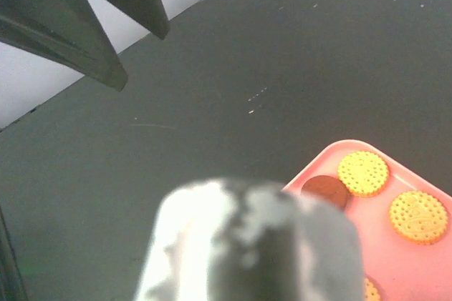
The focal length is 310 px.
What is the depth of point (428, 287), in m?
0.245
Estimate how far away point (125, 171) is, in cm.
37.6
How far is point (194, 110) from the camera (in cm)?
41.2
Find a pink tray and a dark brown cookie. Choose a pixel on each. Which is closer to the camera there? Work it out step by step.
Pink tray: at (428, 277), depth ≈ 24.8 cm
Dark brown cookie: at (322, 184), depth ≈ 29.5 cm
Depths: 24.8 < 29.5
Answer: pink tray
